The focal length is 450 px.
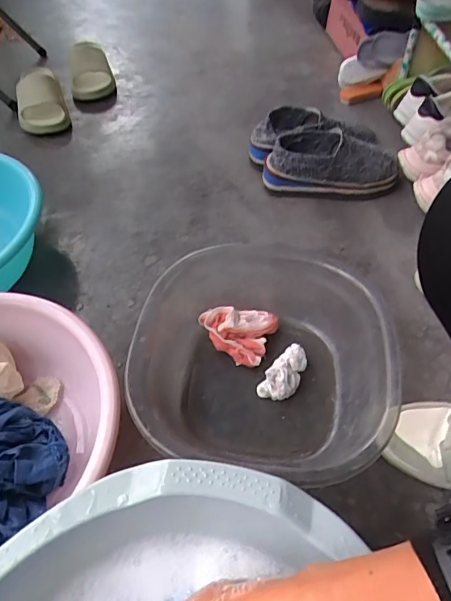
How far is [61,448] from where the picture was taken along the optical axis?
1.619 ft

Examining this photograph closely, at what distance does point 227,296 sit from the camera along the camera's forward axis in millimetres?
652

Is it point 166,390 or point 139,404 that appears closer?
point 139,404

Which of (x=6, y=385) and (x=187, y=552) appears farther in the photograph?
(x=6, y=385)

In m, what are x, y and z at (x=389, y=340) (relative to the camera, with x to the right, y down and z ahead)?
(0.186, 0.045, 0.511)

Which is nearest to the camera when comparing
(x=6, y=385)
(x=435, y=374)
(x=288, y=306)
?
(x=6, y=385)

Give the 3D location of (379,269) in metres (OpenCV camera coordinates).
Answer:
(0.246, -0.050, 0.720)

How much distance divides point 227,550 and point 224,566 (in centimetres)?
1.3

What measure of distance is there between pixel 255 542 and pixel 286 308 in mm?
348

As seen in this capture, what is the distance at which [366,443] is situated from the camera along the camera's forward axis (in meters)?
0.45

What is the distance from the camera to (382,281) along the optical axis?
706mm

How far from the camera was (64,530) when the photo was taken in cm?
33.3

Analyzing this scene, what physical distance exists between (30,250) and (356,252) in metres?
0.51

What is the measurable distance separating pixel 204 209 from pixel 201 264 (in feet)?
0.78

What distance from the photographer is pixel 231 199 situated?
81.3cm

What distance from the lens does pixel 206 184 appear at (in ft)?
2.75

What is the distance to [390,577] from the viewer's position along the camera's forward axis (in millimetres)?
252

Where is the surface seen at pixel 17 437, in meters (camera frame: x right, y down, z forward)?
(-0.224, 0.148, 0.486)

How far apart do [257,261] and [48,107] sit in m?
0.60

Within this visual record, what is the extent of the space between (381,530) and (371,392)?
0.484ft

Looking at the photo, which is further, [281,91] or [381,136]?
[281,91]

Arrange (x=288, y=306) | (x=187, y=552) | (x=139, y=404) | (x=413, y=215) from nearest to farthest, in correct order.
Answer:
(x=187, y=552) → (x=139, y=404) → (x=288, y=306) → (x=413, y=215)

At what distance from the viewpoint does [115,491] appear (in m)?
0.35
